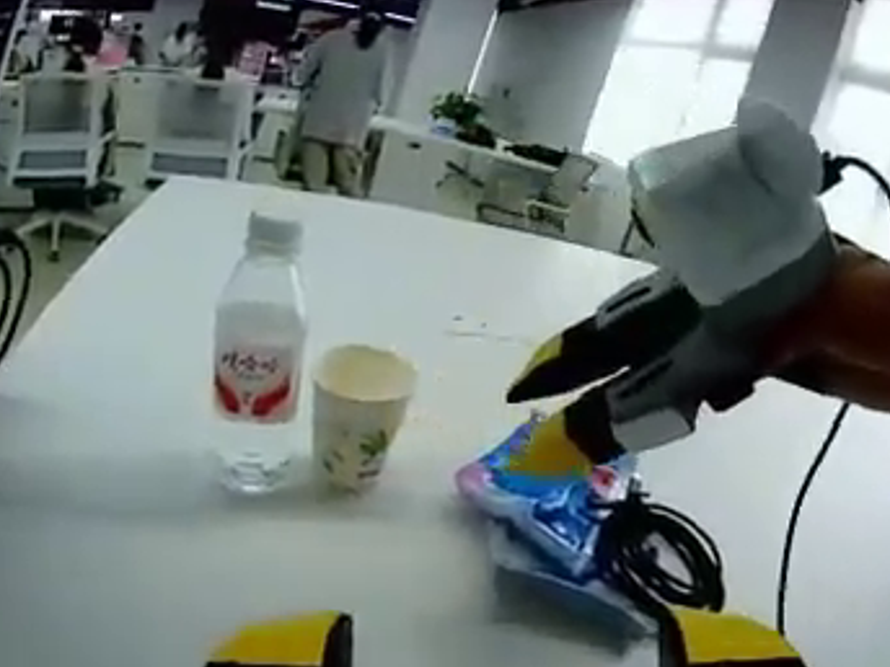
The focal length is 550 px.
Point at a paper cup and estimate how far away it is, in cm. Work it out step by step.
Position in the image: (366, 383)
Opposite edges: (330, 483), (374, 350)
Size in pixels = √((374 − 330)² + (483 − 350)²) = 140 px
Physical size ≈ 9.5 cm
Depth = focal length × physical size / size in pixels = 550 × 9.5 / 140 = 37.3 cm
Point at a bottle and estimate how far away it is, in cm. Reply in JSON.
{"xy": [262, 303], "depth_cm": 26.7}
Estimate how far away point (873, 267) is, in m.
0.183
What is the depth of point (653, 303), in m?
0.261
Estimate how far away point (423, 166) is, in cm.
326.3
